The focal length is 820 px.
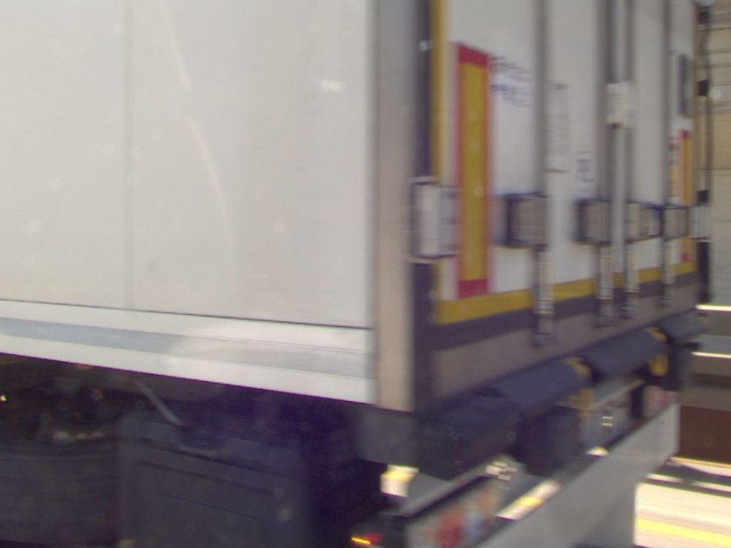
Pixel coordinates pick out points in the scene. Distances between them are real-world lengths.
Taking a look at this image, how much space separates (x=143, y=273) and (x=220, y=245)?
26cm

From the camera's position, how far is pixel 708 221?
265cm

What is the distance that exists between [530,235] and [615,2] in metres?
0.88

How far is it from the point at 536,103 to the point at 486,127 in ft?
0.40

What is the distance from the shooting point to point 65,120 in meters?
2.33

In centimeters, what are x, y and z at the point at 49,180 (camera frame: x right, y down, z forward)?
(-90, -26, 239)

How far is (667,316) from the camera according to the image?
245cm

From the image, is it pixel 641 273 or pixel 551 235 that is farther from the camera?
pixel 641 273

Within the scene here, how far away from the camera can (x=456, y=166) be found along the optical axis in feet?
4.79

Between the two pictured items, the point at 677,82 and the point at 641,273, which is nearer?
the point at 641,273

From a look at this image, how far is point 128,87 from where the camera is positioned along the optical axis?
2.19 metres

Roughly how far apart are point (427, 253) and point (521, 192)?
0.71 feet

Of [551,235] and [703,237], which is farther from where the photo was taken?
[703,237]

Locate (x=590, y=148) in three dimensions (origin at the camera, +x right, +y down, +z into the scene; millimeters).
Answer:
(514, -275, 1842)

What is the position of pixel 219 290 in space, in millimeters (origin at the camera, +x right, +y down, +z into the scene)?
(-351, 37, 2022)

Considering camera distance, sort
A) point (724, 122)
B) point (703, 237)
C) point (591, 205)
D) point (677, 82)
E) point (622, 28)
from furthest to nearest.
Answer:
1. point (724, 122)
2. point (703, 237)
3. point (677, 82)
4. point (622, 28)
5. point (591, 205)

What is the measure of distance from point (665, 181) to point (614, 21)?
21.6 inches

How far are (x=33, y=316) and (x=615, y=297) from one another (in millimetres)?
1616

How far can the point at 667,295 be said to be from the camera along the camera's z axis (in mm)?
2419

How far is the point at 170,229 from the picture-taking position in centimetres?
214

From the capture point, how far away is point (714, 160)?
297 centimetres

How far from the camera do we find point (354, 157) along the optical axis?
5.49ft

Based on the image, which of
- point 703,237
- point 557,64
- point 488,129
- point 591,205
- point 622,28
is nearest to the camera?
point 488,129
